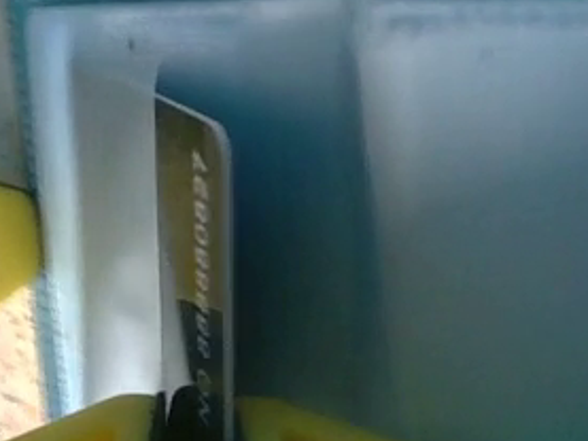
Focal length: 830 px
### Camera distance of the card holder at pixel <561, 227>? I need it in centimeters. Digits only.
7.6

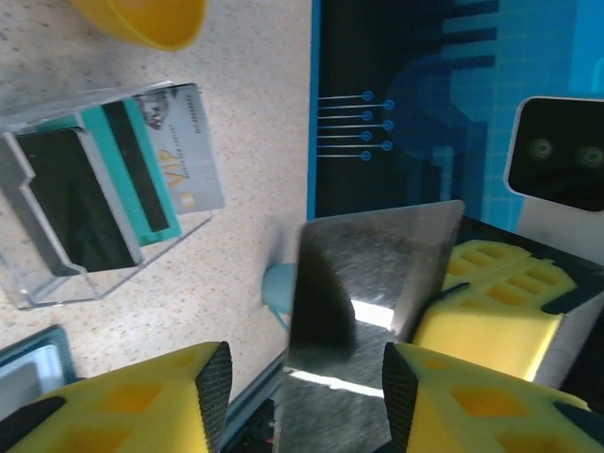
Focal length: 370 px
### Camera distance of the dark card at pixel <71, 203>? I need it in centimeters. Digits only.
20.1

